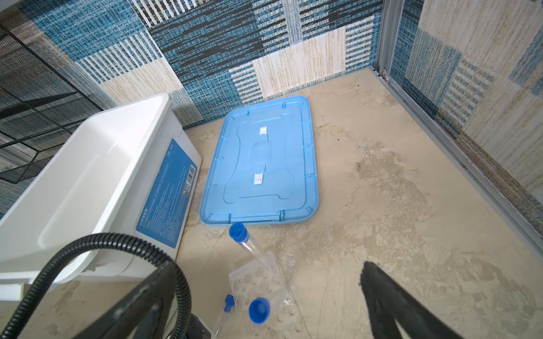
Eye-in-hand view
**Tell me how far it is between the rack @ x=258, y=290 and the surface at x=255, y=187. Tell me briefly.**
Just about 0.177 m.

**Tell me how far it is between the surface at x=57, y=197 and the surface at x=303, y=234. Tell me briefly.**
Just about 0.465 m.

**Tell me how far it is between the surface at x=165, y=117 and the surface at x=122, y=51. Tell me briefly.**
Just about 0.265 m.

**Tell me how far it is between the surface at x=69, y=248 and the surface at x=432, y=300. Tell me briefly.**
Just about 0.377 m.

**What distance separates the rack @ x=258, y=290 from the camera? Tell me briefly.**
Depth: 0.299 m.

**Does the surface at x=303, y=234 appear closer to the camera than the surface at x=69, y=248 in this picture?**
no

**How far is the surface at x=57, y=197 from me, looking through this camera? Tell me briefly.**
The depth is 0.363 m.

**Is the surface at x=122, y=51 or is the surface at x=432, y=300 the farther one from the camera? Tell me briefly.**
The surface at x=122, y=51.

